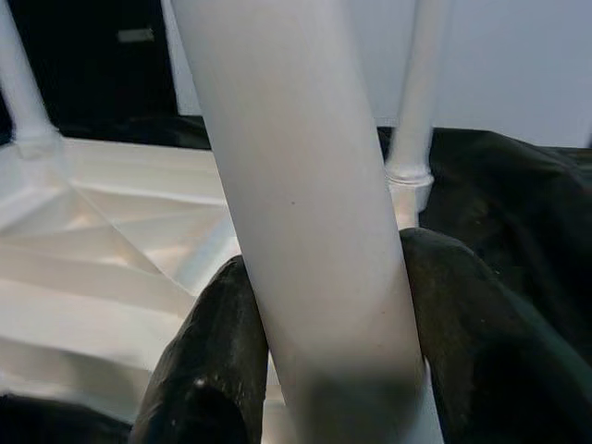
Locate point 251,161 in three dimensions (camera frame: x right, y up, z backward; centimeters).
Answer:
(-0.9, 1.1, -7.1)

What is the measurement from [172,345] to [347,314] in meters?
0.03

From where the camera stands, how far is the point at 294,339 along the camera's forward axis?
0.248 feet

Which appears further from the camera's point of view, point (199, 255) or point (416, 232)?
point (199, 255)

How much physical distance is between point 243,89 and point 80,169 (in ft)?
1.51

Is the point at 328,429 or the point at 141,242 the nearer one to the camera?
the point at 328,429

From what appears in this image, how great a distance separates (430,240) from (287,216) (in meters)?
0.03

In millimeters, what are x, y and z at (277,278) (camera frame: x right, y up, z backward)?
(-4, -12, -74)

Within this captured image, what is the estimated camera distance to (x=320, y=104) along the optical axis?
0.07 metres

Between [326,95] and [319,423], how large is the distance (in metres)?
0.07

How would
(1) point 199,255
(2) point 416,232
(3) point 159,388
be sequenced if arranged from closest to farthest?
(3) point 159,388, (2) point 416,232, (1) point 199,255

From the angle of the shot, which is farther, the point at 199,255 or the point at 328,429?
the point at 199,255

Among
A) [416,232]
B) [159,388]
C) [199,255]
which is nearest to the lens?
[159,388]

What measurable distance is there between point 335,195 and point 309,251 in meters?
0.01

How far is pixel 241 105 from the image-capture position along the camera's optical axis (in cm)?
7.0

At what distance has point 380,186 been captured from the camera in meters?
0.08

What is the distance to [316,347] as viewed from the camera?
0.243ft

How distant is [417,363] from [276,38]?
69 mm

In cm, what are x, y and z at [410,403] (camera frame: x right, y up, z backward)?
(2.4, -3.8, -7.7)

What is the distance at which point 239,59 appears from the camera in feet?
0.22

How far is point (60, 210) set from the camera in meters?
0.38

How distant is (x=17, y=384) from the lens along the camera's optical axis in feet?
0.72

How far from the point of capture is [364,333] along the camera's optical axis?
72mm
